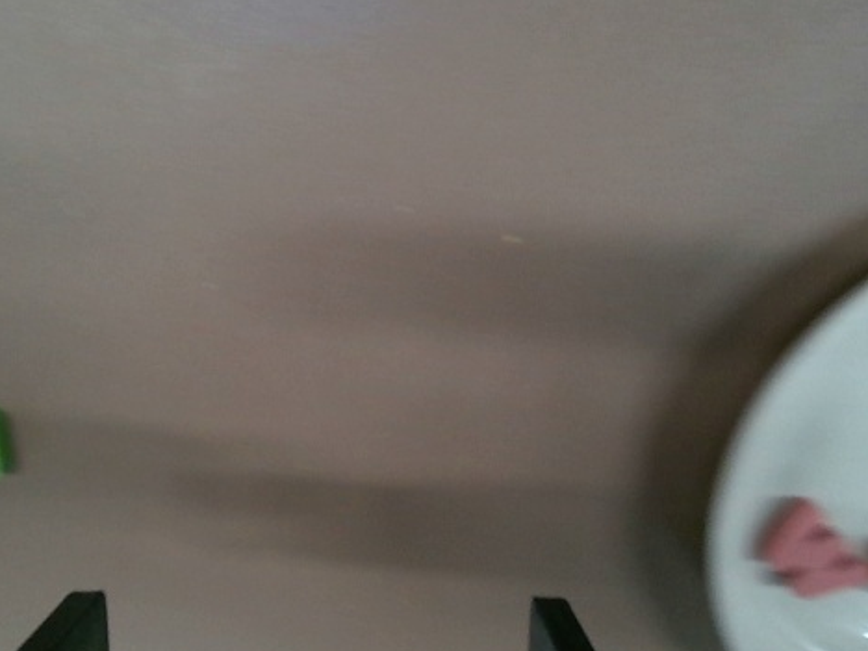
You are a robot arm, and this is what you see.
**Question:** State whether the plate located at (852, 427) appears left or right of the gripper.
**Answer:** right

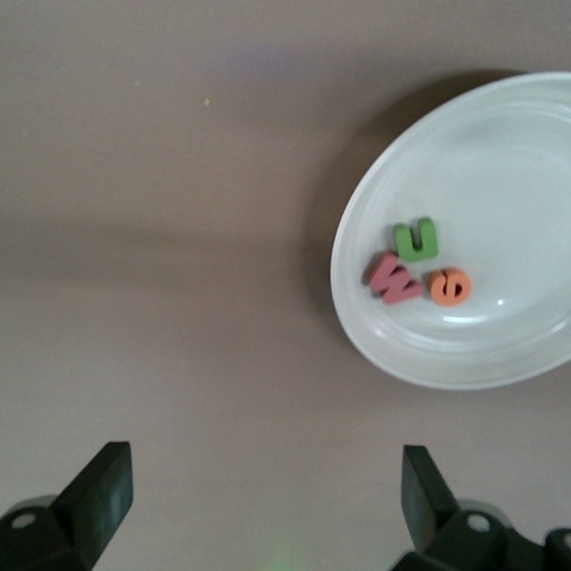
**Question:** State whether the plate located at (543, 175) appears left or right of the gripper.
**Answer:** right

